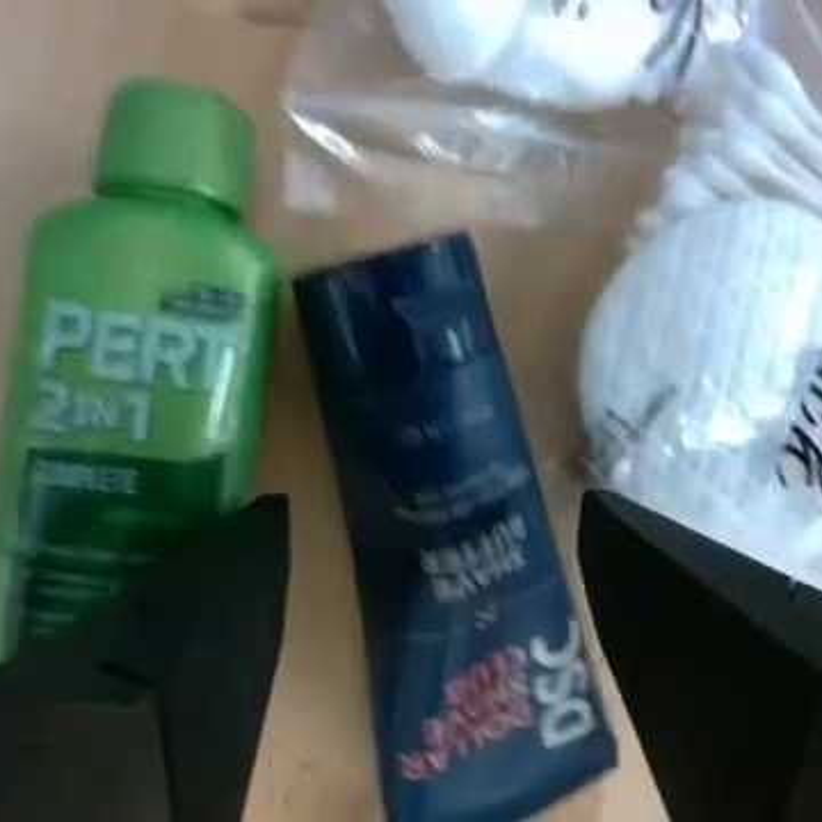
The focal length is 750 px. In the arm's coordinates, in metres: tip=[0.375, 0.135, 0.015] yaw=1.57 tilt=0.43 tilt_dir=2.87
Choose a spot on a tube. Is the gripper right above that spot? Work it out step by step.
Tube: pixel (450, 514)
Going straight down, the gripper lands at: (452, 534)
Gap right in the picture ≈ -0.001 m
Gap up in the picture ≈ 0.003 m
Picture right, in the arm's axes = (cos(yaw), sin(yaw)) = (cos(1.57), sin(1.57)) = (0.001, 1.000)
Picture up, in the arm's axes = (-sin(yaw), cos(yaw)) = (-1.000, 0.001)
Move = gap right × picture right + gap up × picture up = -0.001 × (0.001, 1.000) + 0.003 × (-1.000, 0.001) = (-0.003, -0.001) m
New position = tip + move = (0.375, 0.135) + (-0.003, -0.001) = (0.372, 0.134) m
Distance to move = √((-0.003)² + (-0.001)²) = 0.003 m
Lined up (within 0.02 m)? 0.003 < 0.02, so yes
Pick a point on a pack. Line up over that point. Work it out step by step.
Pack: pixel (775, 391)
Going straight down, the gripper lands at: (452, 534)
Gap right in the picture ≈ 0.053 m
Gap up in the picture ≈ 0.021 m
Picture right, in the arm's axes = (cos(yaw), sin(yaw)) = (cos(1.57), sin(1.57)) = (0.001, 1.000)
Picture up, in the arm's axes = (-sin(yaw), cos(yaw)) = (-1.000, 0.001)
Move = gap right × picture right + gap up × picture up = 0.053 × (0.001, 1.000) + 0.021 × (-1.000, 0.001) = (-0.021, 0.053) m
New position = tip + move = (0.375, 0.135) + (-0.021, 0.053) = (0.354, 0.188) m
Distance to move = √((-0.021)² + 0.053²) = 0.057 m
Lined up before moving (within 0.02 m)? 0.057 ≥ 0.02, so no
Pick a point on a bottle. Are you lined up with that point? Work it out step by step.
Bottle: pixel (122, 364)
Going straight down, the gripper lands at: (452, 534)
Gap right in the picture ≈ -0.046 m
Gap up in the picture ≈ 0.023 m
Picture right, in the arm's axes = (cos(yaw), sin(yaw)) = (cos(1.57), sin(1.57)) = (0.001, 1.000)
Picture up, in the arm's axes = (-sin(yaw), cos(yaw)) = (-1.000, 0.001)
Move = gap right × picture right + gap up × picture up = -0.046 × (0.001, 1.000) + 0.023 × (-1.000, 0.001) = (-0.023, -0.046) m
New position = tip + move = (0.375, 0.135) + (-0.023, -0.046) = (0.352, 0.089) m
Distance to move = √((-0.023)² + (-0.046)²) = 0.051 m
Lined up (within 0.02 m)? 0.051 ≥ 0.02, so no
